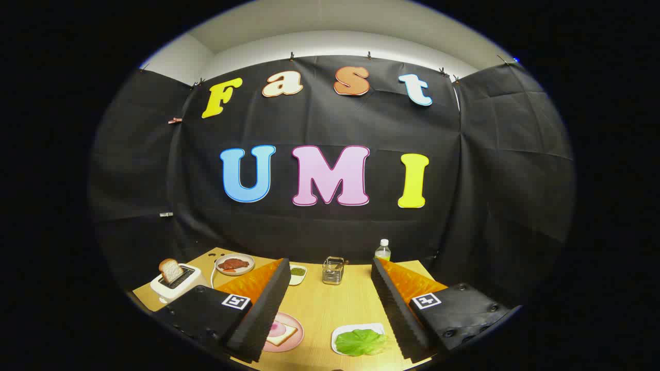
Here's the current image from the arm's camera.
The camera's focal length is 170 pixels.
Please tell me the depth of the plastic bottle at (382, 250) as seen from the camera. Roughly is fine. 59 centimeters.
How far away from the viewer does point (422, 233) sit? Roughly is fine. 85 centimeters.
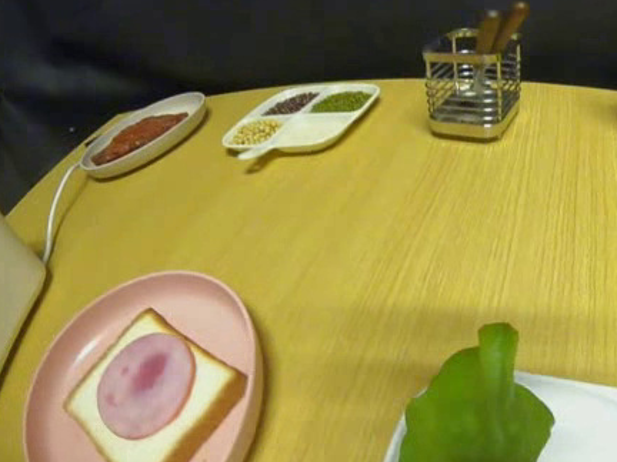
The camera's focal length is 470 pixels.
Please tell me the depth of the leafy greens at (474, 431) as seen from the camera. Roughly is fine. 13 centimeters.
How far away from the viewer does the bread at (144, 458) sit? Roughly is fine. 23 centimeters.
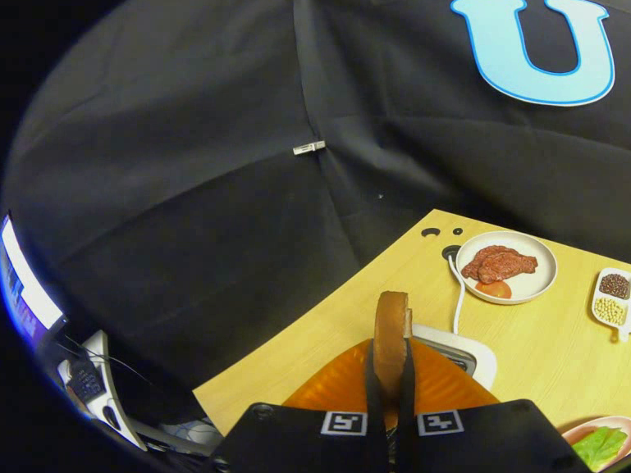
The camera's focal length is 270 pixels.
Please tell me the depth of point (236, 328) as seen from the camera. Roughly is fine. 80 centimeters.
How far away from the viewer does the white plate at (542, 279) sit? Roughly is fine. 36 centimeters.
